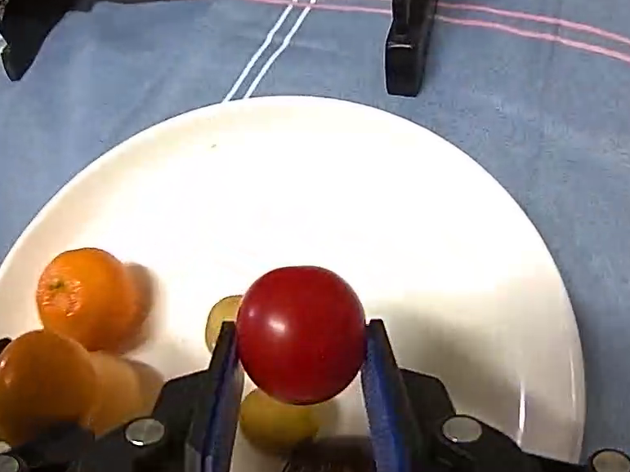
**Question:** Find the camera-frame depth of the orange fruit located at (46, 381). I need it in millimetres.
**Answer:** 126 mm

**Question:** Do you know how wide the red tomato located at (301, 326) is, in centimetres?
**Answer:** 2.9 cm

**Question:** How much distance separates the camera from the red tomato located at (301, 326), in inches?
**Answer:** 4.1 in

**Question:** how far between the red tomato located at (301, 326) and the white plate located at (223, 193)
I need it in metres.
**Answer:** 0.136 m

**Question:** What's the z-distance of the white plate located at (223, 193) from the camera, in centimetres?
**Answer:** 23.2 cm

